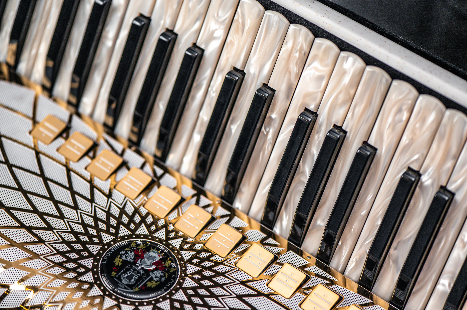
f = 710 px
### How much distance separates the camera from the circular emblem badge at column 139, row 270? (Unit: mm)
465 mm

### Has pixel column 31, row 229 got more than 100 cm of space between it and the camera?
no

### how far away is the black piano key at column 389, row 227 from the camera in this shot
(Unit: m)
0.469 m

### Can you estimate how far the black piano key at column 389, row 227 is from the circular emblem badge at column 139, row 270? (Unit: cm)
16.6 cm

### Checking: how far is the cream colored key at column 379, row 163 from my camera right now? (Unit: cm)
47.2 cm

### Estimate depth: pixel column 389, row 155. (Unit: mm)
468 mm

